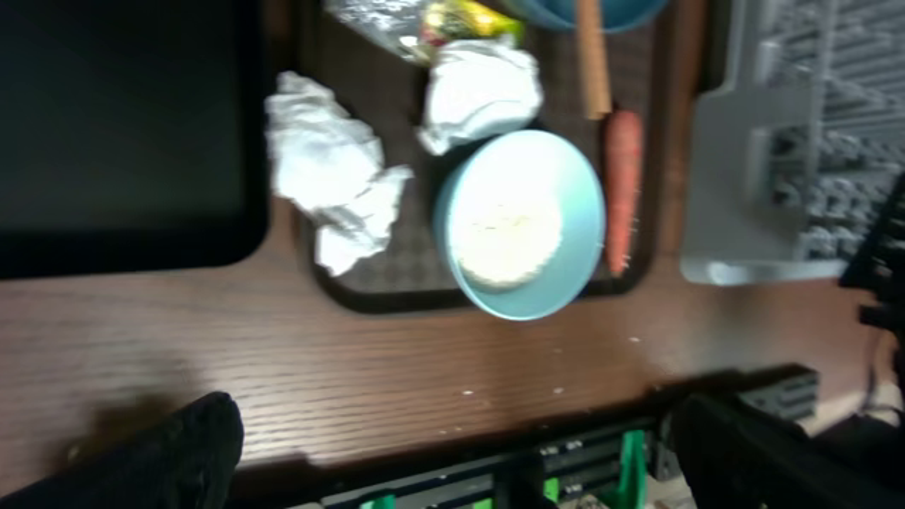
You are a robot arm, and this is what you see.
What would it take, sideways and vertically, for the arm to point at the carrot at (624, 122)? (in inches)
Adjust 5.0 in right and 0.4 in up.
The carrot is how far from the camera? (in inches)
Estimated at 13.7 in.
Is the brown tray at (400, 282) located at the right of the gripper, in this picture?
No.
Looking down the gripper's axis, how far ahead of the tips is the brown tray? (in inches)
Roughly 7.6 in.
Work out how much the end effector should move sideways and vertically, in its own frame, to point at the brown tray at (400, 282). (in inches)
Go 1.4 in left and 3.0 in down.
